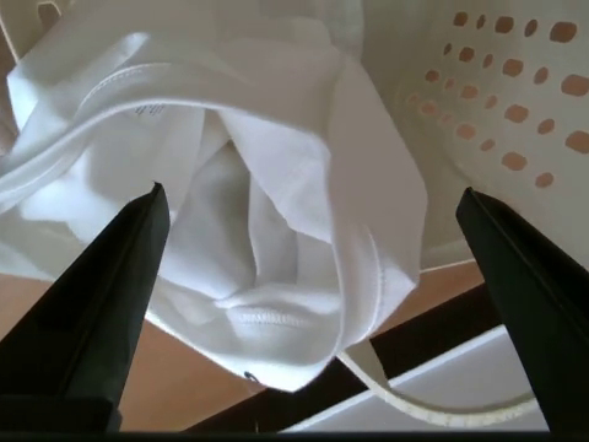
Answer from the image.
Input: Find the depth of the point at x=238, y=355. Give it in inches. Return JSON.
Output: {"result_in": 8.5}
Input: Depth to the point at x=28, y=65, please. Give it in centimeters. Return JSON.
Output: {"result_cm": 16.8}
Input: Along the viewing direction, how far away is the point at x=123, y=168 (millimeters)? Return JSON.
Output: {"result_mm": 183}
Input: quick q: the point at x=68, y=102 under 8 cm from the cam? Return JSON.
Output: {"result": false}
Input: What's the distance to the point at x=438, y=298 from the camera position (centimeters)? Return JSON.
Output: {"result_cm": 74.0}
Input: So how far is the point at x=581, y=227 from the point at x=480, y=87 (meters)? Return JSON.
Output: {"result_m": 0.182}
